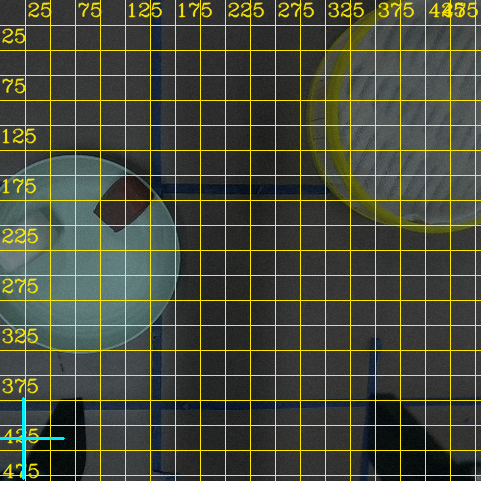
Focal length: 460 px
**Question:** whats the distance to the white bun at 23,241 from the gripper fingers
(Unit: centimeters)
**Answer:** 32.7 cm

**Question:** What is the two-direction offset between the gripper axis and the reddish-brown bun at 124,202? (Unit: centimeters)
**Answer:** left 7.1 cm, up 6.3 cm

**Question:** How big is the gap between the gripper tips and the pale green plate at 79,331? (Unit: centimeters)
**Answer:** 34.8 cm

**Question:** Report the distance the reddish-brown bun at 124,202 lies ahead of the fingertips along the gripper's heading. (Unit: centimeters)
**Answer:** 26.6 cm

